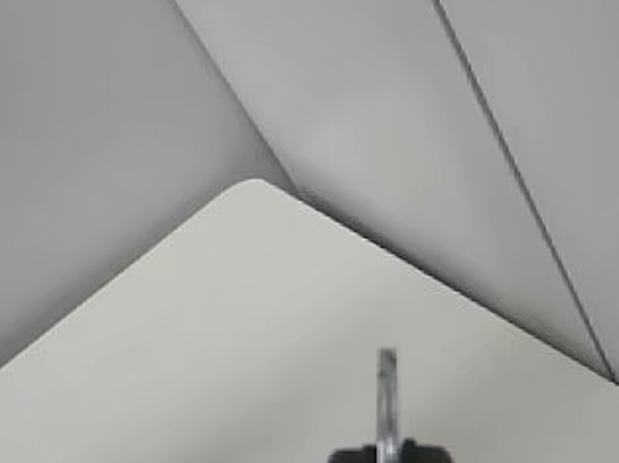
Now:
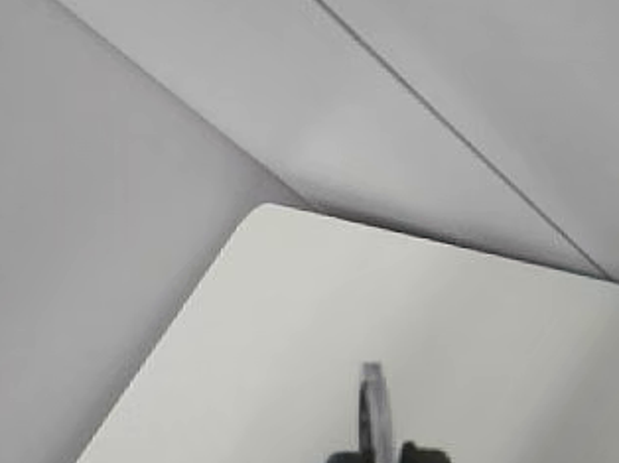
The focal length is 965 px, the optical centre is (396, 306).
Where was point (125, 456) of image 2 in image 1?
[51, 386]
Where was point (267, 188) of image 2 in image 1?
[261, 163]
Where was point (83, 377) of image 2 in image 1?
[24, 293]
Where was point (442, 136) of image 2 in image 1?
[505, 202]
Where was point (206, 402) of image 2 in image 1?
[154, 360]
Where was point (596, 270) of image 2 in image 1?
[595, 362]
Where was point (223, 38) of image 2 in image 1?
[308, 32]
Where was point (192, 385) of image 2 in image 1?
[142, 337]
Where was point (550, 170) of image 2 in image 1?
[607, 271]
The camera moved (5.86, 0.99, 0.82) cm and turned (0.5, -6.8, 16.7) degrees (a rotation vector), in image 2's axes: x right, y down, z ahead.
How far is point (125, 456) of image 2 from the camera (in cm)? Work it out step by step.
Match in image 1: (51, 386)
Lens distortion: small
With the camera's turn undone = (51, 386) rotated by (-0.5, 6.8, -16.7) degrees = (211, 468)
Shift in x = 211 - 125 = 86 px
Pixels from centre = 211 - 396 = -185 px
Depth = (focal length × move right - pixels from centre × move ahead) / shift = (965 × 5.86 - (-185) × 0.82) / 86 = (5654.9 - (-151.7)) / 86 = 5806.6 / 86 = 67.5 cm
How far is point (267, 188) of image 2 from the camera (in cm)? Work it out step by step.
Match in image 1: (261, 163)
Lens distortion: small
With the camera's turn undone = (261, 163) rotated by (-0.5, 6.8, -16.7) degrees = (341, 201)
Shift in x = 341 - 267 = 74 px
Pixels from centre = 341 - 396 = -55 px
Depth = (focal length × move right - pixels from centre × move ahead) / shift = (965 × 5.86 - (-55) × 0.82) / 74 = (5654.9 - (-45.1)) / 74 = 5700 / 74 = 77.0 cm
